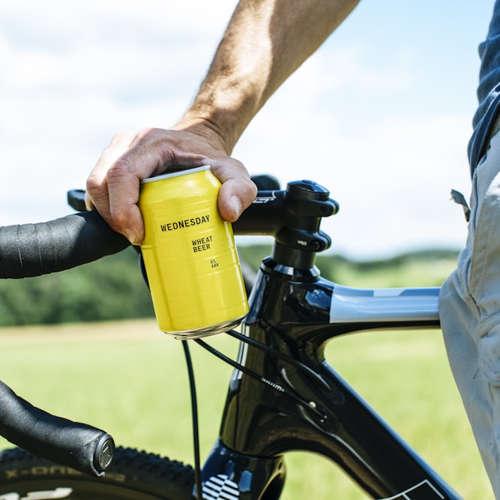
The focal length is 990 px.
Comparing the can lid at (176, 174) and the yellow beer can at (190, 255), the one that measures more along its longest axis is the yellow beer can.
To fit around the yellow beer can at (190, 255), the fingers should spread 65 millimetres.
